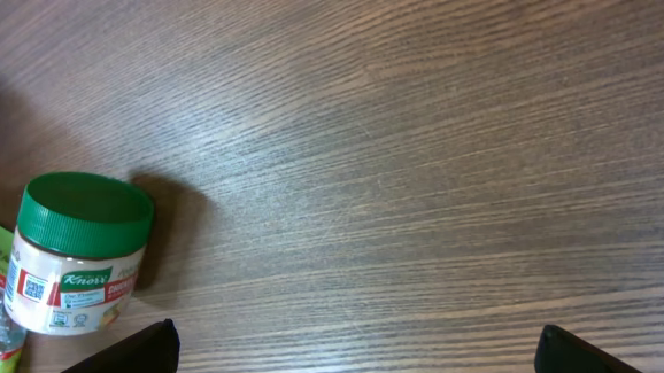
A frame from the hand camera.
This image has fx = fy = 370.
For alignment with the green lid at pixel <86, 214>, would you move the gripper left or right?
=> Left.
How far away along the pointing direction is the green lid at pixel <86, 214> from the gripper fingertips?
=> ~110 mm.
